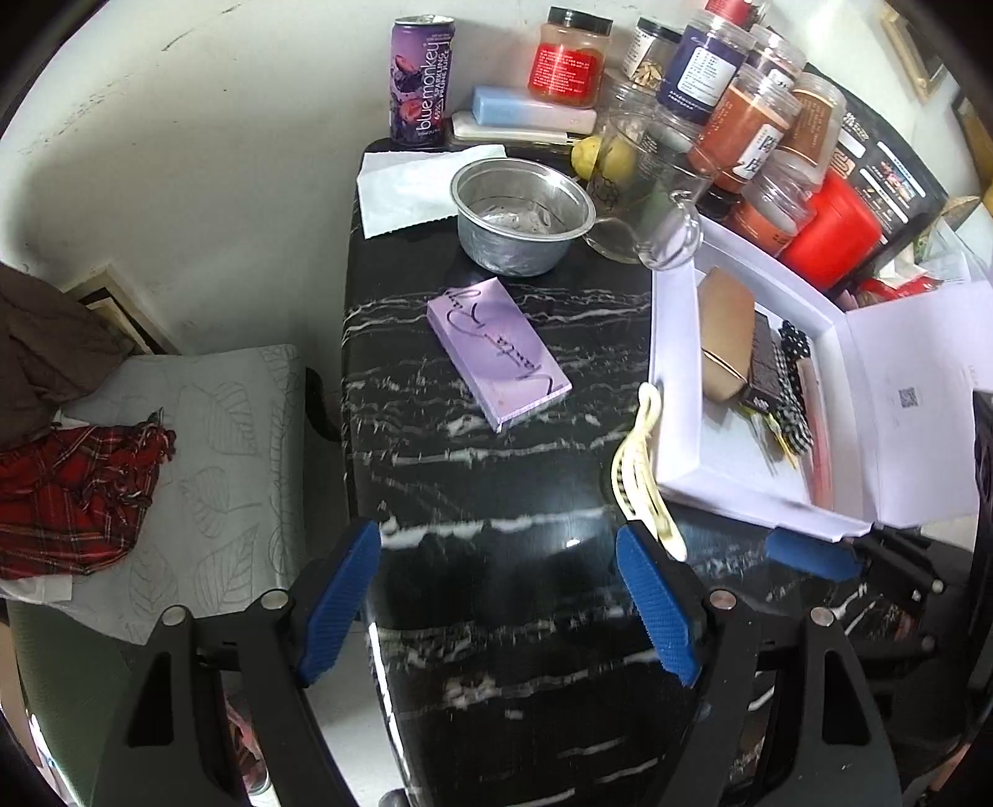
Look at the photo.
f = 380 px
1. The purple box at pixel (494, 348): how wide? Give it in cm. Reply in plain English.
The true width of the purple box at pixel (494, 348) is 5.2 cm.
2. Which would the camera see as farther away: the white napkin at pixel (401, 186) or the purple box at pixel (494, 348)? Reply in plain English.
Of the white napkin at pixel (401, 186) and the purple box at pixel (494, 348), the more distant from the viewpoint is the white napkin.
